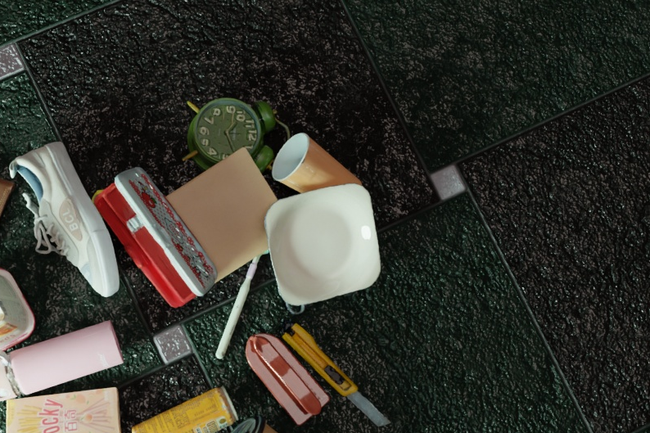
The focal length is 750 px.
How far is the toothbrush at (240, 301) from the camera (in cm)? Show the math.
Edge pixels: (257, 256), (218, 359)
Real size across the line of sight ≈ 16.4 cm
Size in pixels = √((257 − 218)² + (359 − 256)²) = 110 px
Distance = focal length × real size ÷ size in pixels = 750 × 16.4 ÷ 110 = 111.8 cm
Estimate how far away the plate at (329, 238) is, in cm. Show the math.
Edge pixels: (270, 258), (377, 233)
Real size across the line of sight ≈ 16.1 cm
Size in pixels = √((377 − 270)² + (258 − 233)²) = 110 px
Distance = focal length × real size ÷ size in pixels = 750 × 16.1 ÷ 110 = 109.8 cm
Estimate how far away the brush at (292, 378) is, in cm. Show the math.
Edge pixels: (251, 336), (318, 414)
Real size across the line of sight ≈ 15.0 cm
Size in pixels = √((318 − 251)² + (414 − 336)²) = 103 px
Distance = focal length × real size ÷ size in pixels = 750 × 15.0 ÷ 103 = 109.2 cm
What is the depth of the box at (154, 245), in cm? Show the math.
Edge pixels: (116, 176), (204, 295)
Real size across the line of sight ≈ 20.7 cm
Size in pixels = √((204 − 116)² + (295 − 176)²) = 148 px
Distance = focal length × real size ÷ size in pixels = 750 × 20.7 ÷ 148 = 104.9 cm
